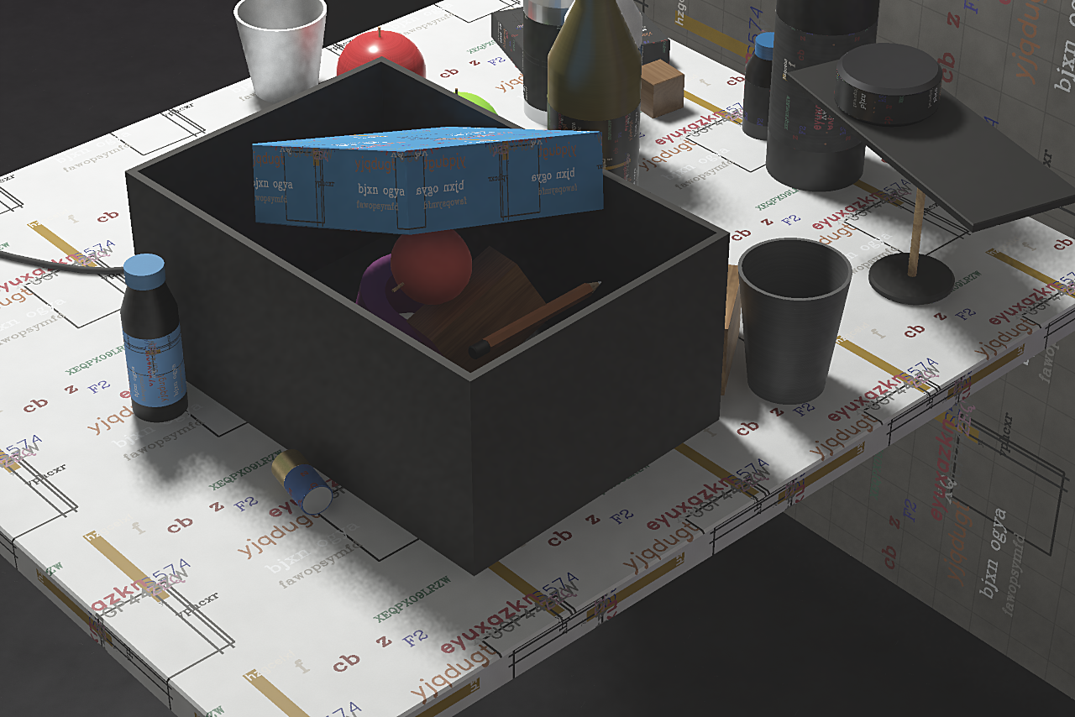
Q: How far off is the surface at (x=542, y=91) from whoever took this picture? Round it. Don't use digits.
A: two hundred twelve centimetres
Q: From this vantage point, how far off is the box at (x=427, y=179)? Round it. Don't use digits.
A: one hundred sixty-one centimetres
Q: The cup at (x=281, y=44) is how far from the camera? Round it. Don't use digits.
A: two hundred thirteen centimetres
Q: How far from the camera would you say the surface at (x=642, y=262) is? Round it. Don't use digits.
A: one hundred seventy-five centimetres
